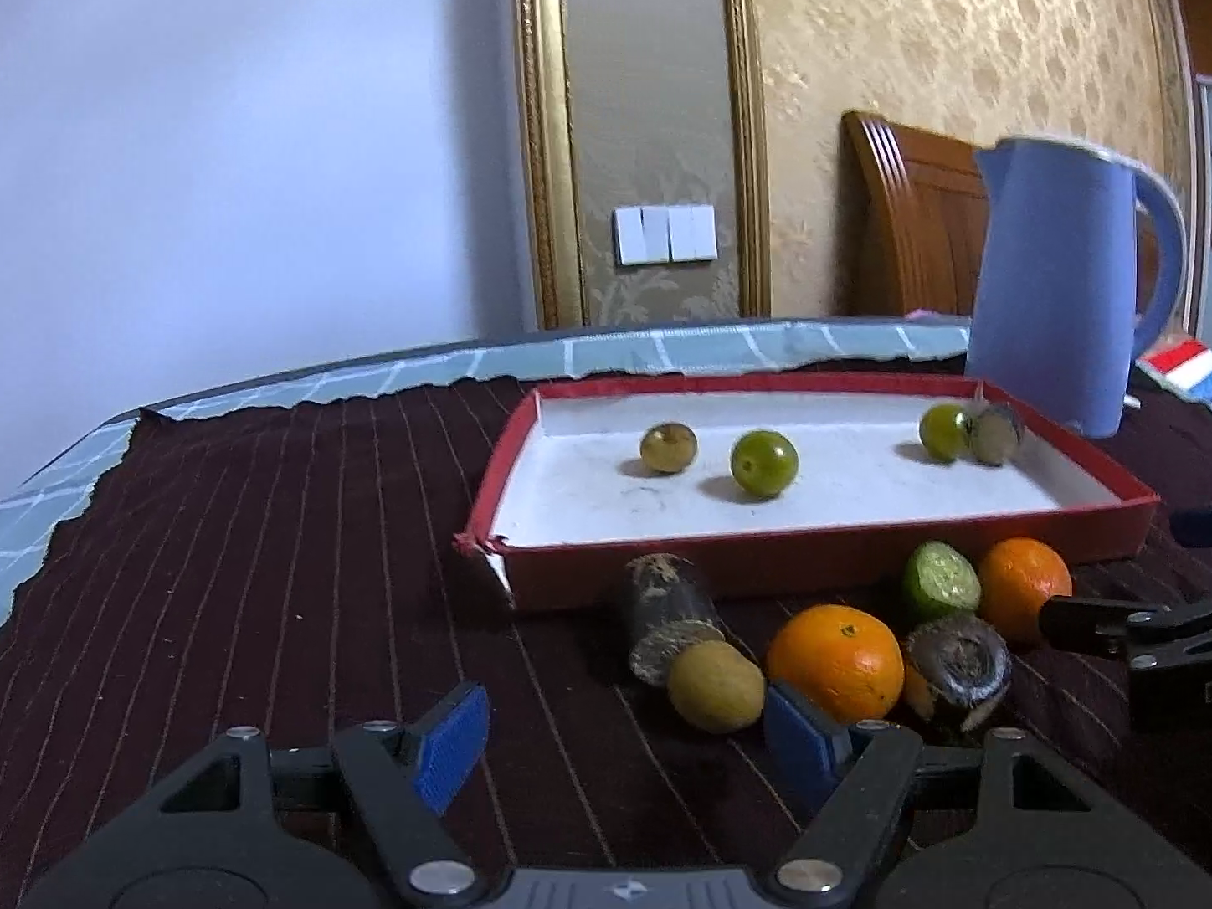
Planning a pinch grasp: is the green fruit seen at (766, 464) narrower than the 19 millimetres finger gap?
No

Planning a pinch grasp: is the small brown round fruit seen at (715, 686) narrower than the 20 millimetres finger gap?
No

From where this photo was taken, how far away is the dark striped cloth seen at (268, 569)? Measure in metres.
0.281 metres

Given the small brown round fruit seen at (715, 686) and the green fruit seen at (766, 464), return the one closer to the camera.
The small brown round fruit

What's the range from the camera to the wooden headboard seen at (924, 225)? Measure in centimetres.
101.0 centimetres

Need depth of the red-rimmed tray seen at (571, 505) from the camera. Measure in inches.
12.3 inches

